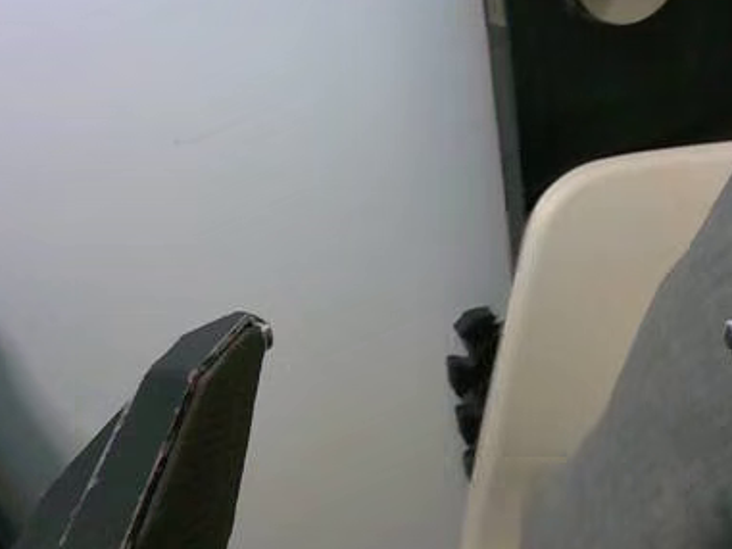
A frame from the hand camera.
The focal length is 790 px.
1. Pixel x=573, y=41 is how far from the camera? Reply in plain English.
It's roughly 41.0 centimetres from the lens.
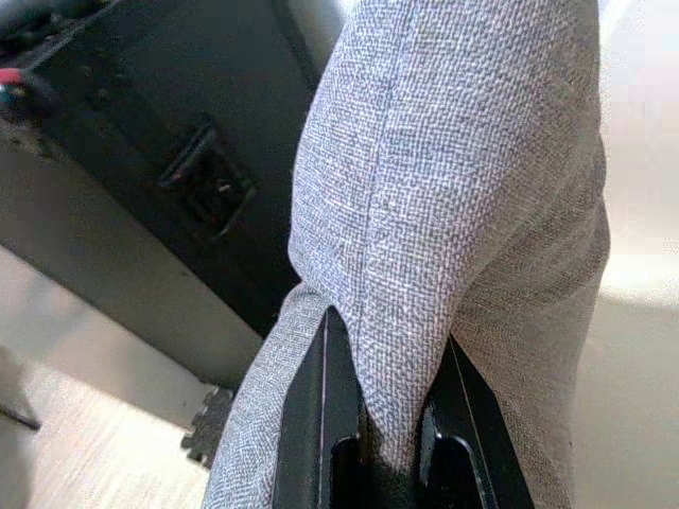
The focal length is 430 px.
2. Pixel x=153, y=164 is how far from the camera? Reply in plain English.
It's roughly 36.6 centimetres from the lens.
